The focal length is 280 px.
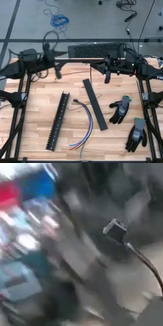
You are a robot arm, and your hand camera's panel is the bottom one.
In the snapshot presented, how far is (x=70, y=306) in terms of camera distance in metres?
2.81

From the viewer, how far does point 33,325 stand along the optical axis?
9.356 ft

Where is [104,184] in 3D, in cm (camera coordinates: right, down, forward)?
(2.6, -6.2, 29.2)

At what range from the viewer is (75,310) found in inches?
116.12

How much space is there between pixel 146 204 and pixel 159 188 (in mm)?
24

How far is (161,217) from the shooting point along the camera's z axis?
0.27 metres

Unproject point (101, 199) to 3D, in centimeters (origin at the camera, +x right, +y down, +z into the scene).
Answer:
(2.3, -4.8, 29.9)

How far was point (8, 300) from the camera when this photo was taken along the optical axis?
2.77 m

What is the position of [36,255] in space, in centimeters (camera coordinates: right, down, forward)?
(-37.3, 10.5, 254.7)

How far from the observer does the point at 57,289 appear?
2.75 meters

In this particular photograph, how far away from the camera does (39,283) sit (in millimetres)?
2689

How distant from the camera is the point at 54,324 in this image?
2835 mm

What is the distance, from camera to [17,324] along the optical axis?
2837mm
